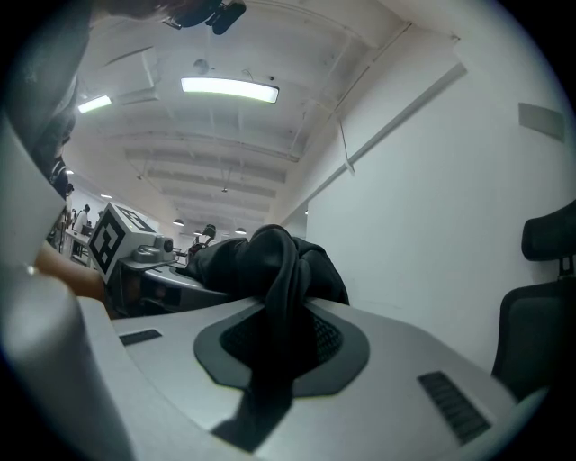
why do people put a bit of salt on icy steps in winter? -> salt lowers the freezing point of water, so the ice melts and the steps get less slippery.
Tell me if pixel (259, 218) is nearer to the camera than 40 ft. Reply YES or NO. -> YES.
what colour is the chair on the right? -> black
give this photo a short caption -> wide-angle view of a bright white workspace
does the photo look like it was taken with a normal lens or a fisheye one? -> a fisheye lens
Which one is more distant from the lens: pixel (226, 142) or the point at (274, 270)? -> Pixel (226, 142) is further away.
How far apart are the point at (274, 270) and pixel (347, 286) in real space, point to point? Give it in feet. -> They're about 3.9 ft apart.
